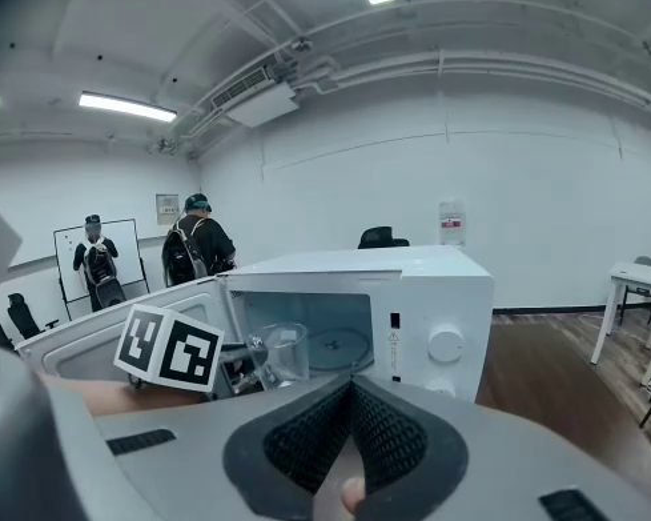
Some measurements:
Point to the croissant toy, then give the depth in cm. This photo doesn't show any croissant toy.
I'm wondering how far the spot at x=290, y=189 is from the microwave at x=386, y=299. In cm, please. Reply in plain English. It comes to 286 centimeters.
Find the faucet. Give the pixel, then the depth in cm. There isn't a faucet in this view.
